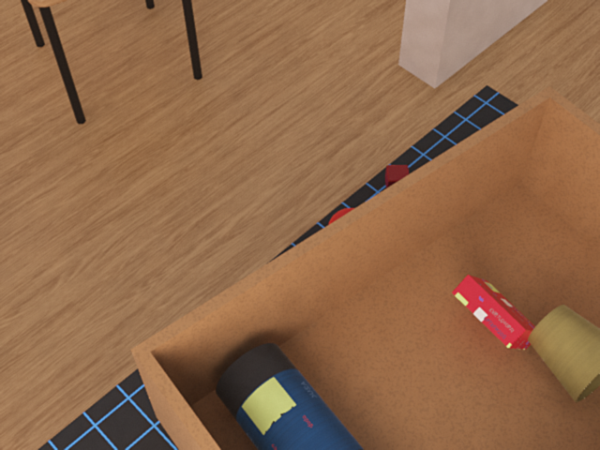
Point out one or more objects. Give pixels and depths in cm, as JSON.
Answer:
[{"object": "box", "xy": [495, 311], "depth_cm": 94.9}]

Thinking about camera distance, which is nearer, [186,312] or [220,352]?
[220,352]

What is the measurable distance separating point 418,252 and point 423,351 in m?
0.144

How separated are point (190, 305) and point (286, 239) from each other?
31.1 cm

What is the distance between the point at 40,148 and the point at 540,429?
5.988 feet

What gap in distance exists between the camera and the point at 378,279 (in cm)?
105.8

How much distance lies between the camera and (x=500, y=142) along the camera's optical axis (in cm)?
100.9

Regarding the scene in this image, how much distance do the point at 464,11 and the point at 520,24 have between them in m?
0.422

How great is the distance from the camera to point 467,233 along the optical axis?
3.605ft

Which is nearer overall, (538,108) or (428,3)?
(538,108)

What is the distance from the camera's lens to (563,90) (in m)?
2.498

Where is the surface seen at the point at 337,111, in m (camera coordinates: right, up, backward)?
(0.110, 0.340, -2.456)

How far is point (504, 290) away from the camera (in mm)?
1047

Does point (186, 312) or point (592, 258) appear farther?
point (186, 312)

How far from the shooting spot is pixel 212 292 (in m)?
2.093

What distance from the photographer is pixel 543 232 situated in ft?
3.607

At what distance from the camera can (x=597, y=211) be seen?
1.049 meters

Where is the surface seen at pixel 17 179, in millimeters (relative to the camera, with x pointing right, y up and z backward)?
(-794, 128, -2314)
